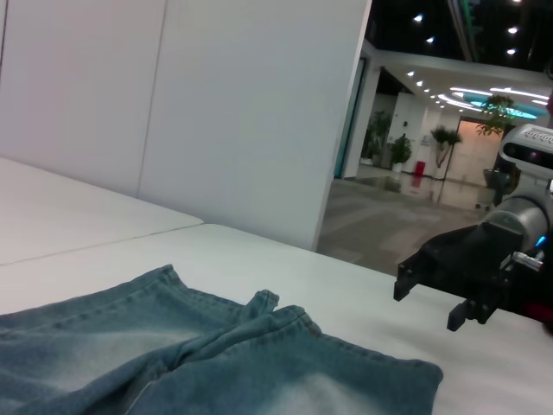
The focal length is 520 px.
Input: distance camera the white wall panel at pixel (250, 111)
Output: About 98.4 cm.
